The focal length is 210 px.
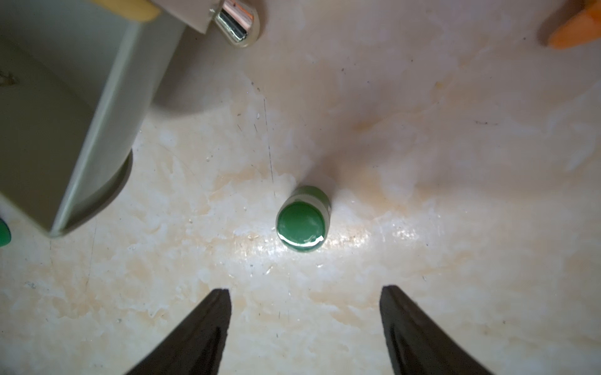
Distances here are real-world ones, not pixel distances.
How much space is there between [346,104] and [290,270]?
0.420 ft

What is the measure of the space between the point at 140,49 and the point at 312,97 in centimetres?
9.7

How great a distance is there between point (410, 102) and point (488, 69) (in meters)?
0.043

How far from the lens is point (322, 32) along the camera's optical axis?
0.438ft

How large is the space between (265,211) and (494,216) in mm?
157

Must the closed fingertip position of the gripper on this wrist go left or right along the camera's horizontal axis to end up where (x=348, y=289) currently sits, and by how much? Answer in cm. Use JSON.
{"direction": "right", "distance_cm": 3.6}

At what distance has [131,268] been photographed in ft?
0.697

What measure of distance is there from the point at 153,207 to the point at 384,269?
0.204 m

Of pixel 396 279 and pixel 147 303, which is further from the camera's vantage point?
pixel 147 303

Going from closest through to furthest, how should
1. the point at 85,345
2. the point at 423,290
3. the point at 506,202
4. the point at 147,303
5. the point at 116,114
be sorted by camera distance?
the point at 116,114
the point at 506,202
the point at 423,290
the point at 147,303
the point at 85,345

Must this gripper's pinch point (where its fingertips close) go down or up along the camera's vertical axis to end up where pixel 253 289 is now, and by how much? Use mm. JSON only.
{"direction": "down", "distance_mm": 37}

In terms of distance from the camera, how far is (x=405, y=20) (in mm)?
123

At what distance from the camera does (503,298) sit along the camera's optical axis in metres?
0.147

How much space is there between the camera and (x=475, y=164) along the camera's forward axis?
0.435ft

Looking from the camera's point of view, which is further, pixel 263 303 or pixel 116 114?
pixel 263 303

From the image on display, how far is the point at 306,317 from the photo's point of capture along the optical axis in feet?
0.600

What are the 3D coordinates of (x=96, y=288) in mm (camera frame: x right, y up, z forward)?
(-226, -107, 230)

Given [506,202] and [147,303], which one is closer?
[506,202]

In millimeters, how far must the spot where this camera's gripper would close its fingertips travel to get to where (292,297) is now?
96

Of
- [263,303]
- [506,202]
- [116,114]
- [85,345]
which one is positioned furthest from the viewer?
[85,345]

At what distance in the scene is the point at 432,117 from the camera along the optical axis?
13.2cm

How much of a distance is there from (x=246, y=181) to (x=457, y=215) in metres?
0.151

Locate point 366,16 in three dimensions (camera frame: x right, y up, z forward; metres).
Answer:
(0.038, 0.095, 0.127)

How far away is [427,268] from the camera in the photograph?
15.3 cm

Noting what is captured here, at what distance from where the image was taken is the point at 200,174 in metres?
0.173

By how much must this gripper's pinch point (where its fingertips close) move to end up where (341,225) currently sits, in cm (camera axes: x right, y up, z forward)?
(2.8, 2.2, 6.4)

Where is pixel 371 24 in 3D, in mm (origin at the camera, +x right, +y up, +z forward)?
(42, 90, 127)
